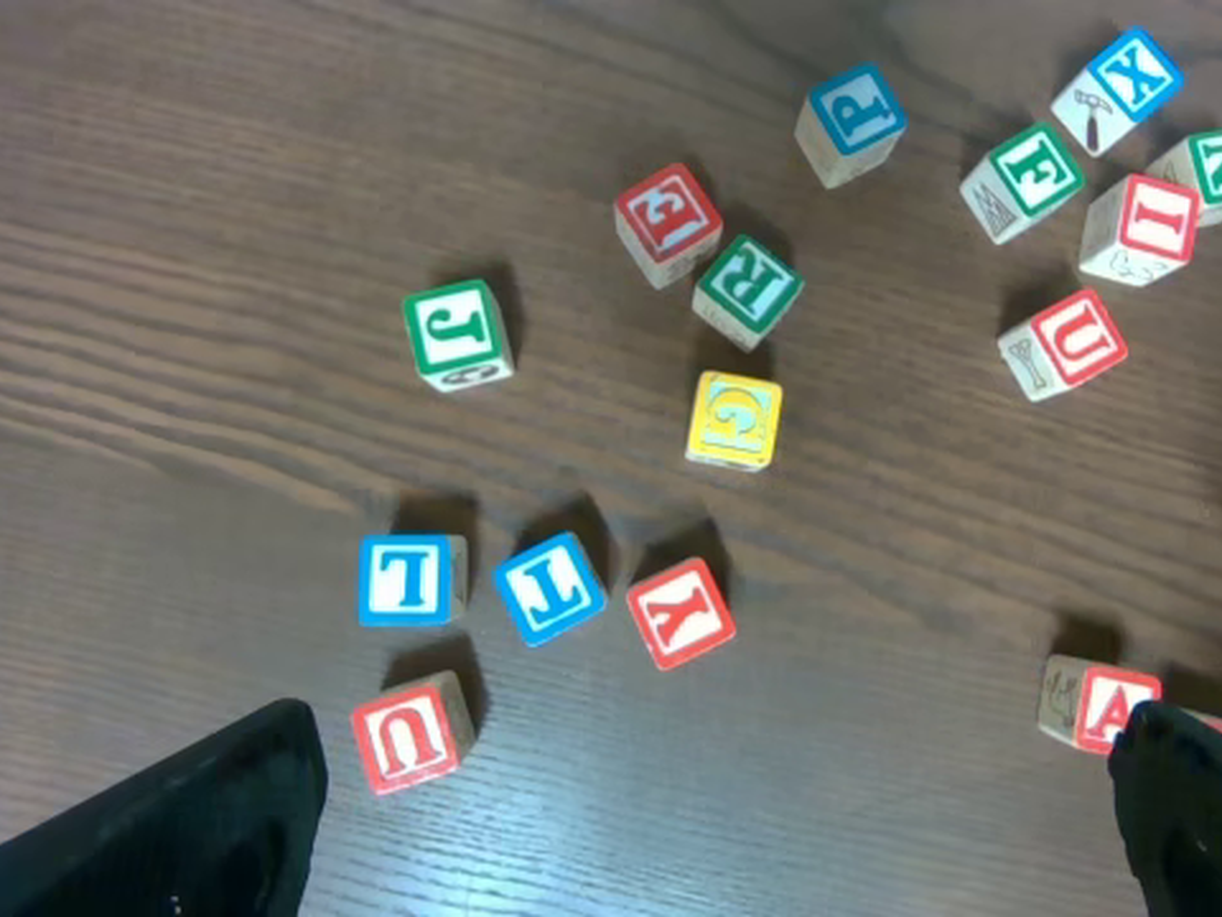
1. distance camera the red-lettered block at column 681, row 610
Around 286 mm.
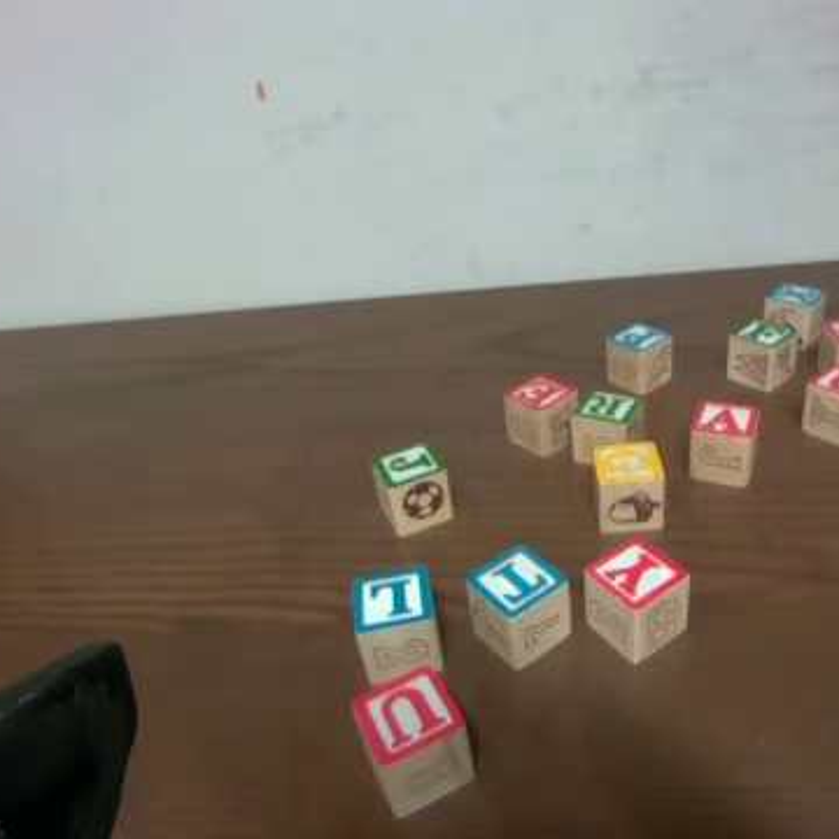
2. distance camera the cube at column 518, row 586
Around 292 mm.
